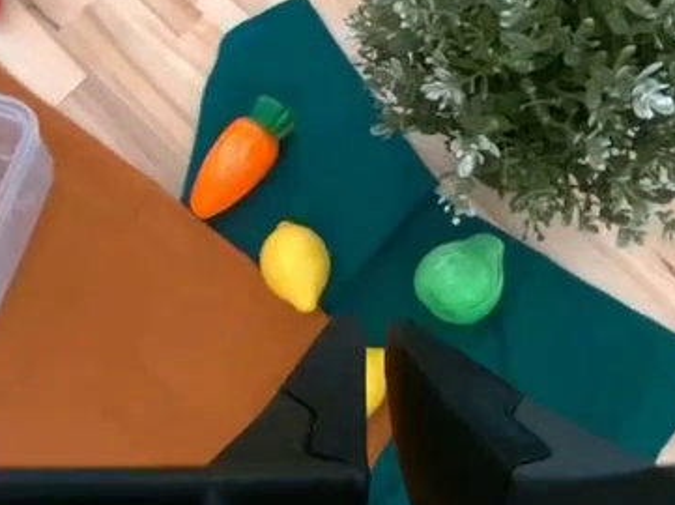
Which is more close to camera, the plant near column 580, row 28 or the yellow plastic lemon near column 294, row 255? The plant is closer.
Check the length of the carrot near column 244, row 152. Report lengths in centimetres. 9.2 centimetres, roughly.
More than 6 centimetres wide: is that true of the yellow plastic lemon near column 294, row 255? no
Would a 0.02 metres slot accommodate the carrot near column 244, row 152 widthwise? no
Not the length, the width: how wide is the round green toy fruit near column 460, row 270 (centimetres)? I'd estimate 5.1 centimetres.
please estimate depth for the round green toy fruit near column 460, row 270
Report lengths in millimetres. It's 350 millimetres away.
